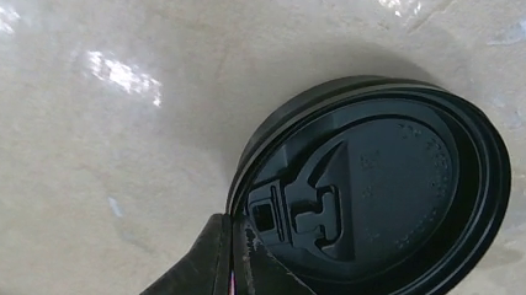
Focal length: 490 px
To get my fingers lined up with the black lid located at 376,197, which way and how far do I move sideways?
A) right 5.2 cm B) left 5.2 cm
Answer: A
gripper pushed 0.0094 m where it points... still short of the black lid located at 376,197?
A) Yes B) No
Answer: A
